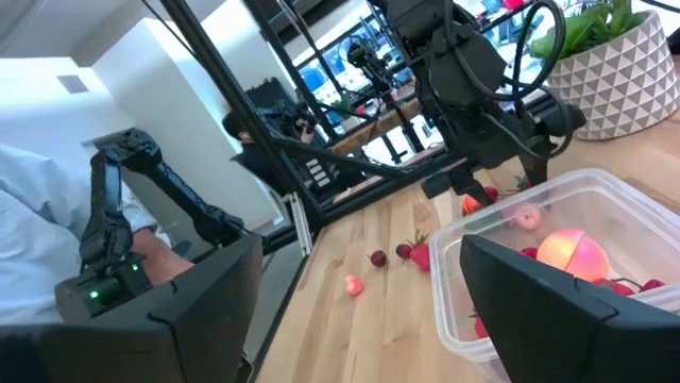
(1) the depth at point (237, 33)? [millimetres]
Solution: 4094
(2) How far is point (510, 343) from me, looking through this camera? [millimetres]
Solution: 84
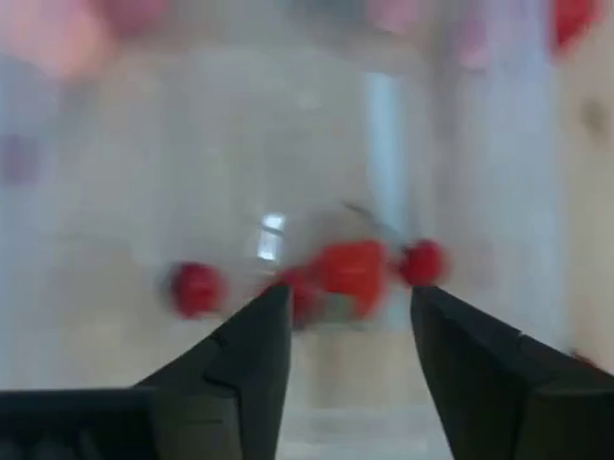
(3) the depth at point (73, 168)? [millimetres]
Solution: 199
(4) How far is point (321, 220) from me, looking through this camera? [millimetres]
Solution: 198
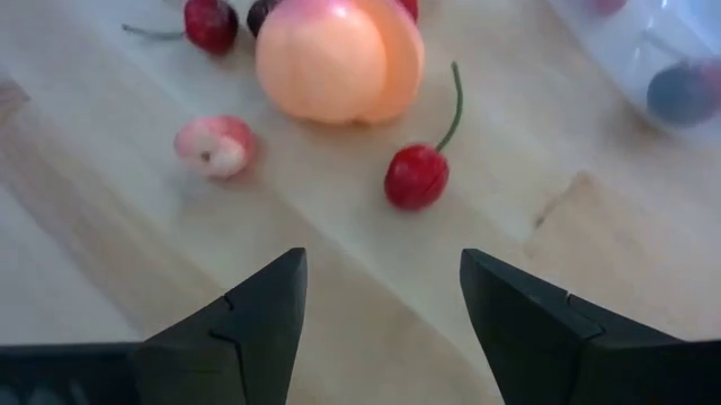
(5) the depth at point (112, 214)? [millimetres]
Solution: 158
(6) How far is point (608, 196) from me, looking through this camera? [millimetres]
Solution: 150
